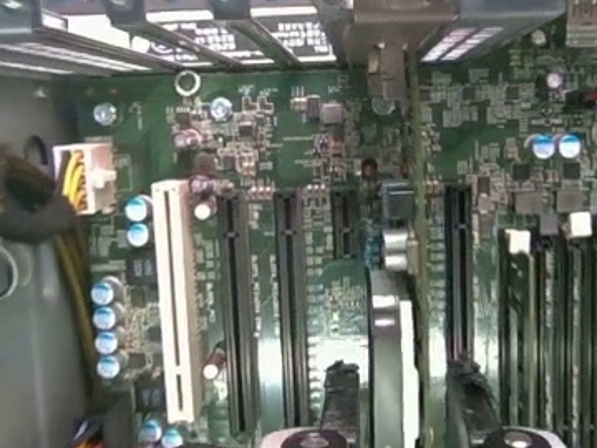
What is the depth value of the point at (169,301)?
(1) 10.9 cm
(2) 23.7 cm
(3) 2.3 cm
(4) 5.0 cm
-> 2
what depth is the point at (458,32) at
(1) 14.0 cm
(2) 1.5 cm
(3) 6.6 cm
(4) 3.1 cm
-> 1
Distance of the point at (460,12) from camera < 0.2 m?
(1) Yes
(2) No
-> 1
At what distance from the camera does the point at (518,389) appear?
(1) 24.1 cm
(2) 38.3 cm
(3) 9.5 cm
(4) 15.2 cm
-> 1
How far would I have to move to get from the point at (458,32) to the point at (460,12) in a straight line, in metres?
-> 0.019 m
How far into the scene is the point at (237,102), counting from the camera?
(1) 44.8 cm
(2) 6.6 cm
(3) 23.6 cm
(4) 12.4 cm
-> 3
